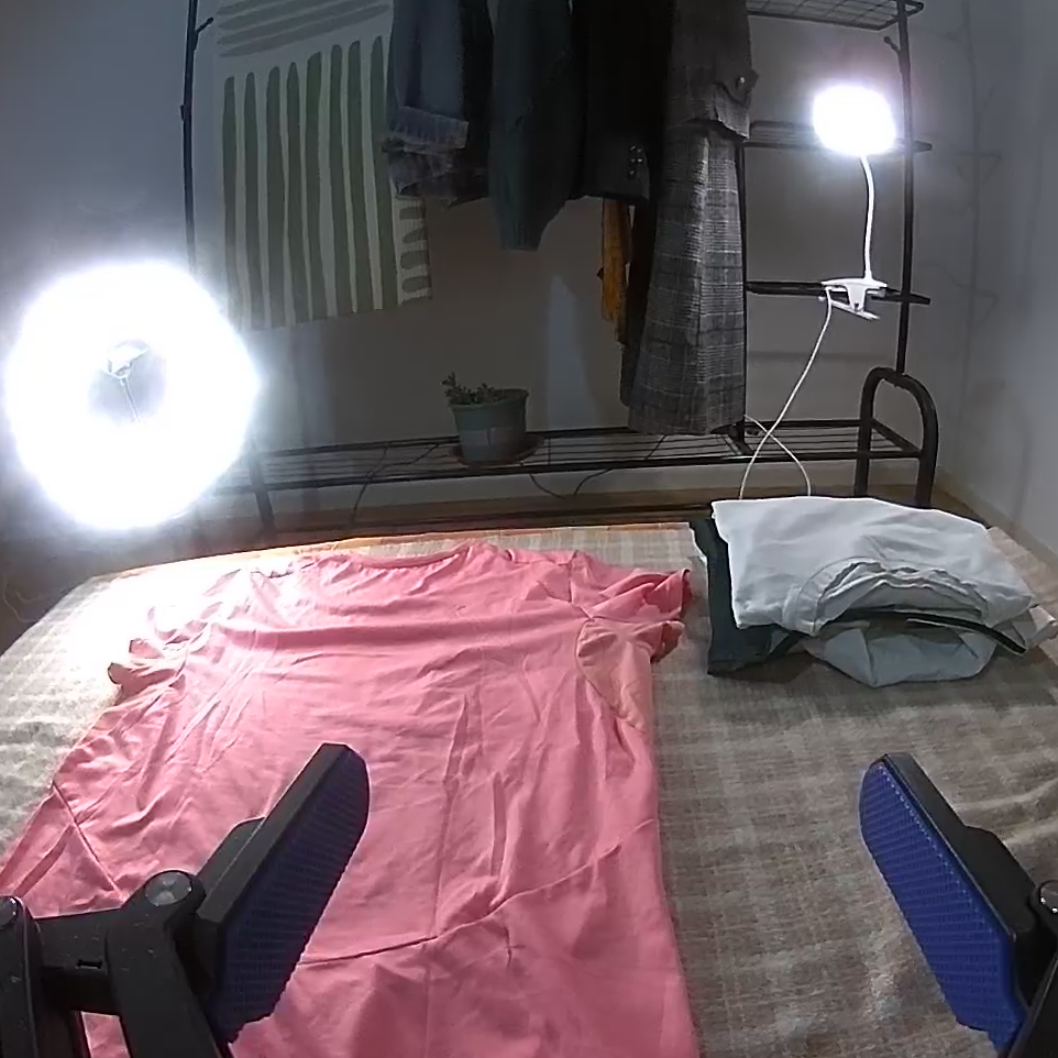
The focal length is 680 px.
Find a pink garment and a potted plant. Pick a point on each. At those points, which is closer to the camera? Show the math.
Pink garment: at (477, 1047), depth ≈ 23.6 cm
Potted plant: at (489, 416), depth ≈ 121.4 cm
Compare the depths: 23.6 < 121.4
Closer to the camera: pink garment
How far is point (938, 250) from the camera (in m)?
1.448
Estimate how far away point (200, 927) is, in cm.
6.3
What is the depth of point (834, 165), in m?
1.368
